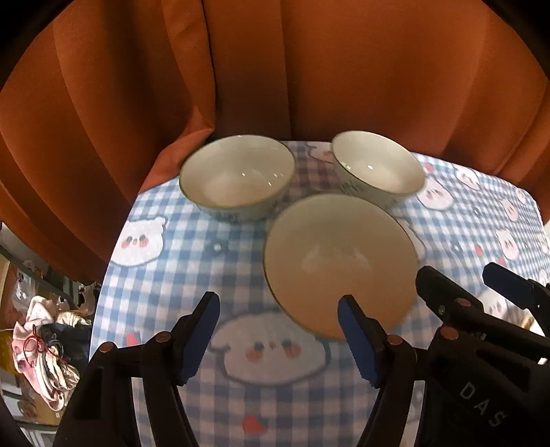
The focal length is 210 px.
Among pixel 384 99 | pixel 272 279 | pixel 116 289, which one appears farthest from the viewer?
pixel 384 99

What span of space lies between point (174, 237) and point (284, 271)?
0.161m

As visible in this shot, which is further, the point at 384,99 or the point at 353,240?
the point at 384,99

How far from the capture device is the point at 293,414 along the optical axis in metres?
0.144

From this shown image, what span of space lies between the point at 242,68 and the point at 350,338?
12.29 inches

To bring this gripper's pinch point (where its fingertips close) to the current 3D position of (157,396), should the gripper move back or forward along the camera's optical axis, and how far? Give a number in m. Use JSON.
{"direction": "back", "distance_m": 0.089}

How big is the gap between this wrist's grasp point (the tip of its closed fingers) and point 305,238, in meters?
0.069

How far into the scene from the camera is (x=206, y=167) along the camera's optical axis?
0.235 metres

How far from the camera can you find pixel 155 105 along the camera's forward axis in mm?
294

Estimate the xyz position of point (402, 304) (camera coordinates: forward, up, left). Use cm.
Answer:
(13.5, -4.8, -9.4)

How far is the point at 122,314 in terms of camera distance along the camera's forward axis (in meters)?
0.190

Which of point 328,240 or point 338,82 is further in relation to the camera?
point 338,82

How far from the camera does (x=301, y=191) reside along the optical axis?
281 millimetres

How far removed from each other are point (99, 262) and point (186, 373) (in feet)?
2.406

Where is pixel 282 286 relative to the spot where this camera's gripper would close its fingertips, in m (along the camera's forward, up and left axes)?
(0.018, 0.002, -0.004)

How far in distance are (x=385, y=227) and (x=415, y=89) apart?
0.923 feet

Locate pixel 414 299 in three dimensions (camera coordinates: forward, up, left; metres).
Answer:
(0.129, -0.044, -0.102)

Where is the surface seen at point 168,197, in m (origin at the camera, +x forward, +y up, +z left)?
(0.282, 0.064, 0.161)

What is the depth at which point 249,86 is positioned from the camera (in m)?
0.239

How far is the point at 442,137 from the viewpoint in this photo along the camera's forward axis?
30.0 centimetres

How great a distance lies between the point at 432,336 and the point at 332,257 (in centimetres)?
15.6

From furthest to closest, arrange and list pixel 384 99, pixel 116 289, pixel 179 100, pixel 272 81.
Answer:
pixel 179 100 → pixel 384 99 → pixel 272 81 → pixel 116 289

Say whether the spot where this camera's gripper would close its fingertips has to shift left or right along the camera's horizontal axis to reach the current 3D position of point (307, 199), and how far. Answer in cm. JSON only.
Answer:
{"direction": "right", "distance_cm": 2.6}

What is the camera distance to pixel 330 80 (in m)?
0.241

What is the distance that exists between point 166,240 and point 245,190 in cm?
11.9

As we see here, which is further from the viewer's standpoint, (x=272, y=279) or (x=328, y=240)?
(x=328, y=240)

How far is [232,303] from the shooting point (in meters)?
0.204
